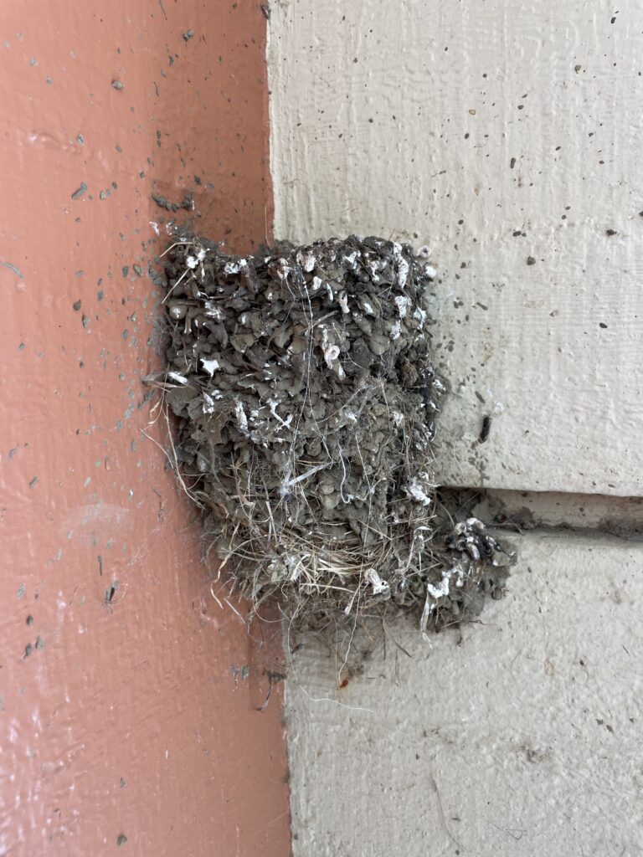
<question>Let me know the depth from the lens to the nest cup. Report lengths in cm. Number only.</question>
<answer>38.9</answer>
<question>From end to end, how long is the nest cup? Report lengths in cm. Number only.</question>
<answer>17.5</answer>
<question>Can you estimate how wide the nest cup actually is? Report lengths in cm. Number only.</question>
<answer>10.9</answer>
